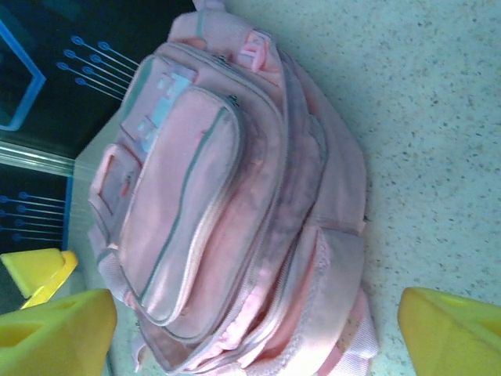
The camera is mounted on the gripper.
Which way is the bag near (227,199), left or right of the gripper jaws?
left
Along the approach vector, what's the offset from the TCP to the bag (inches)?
5.5
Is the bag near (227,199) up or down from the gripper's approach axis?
down
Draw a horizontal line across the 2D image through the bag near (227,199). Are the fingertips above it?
no
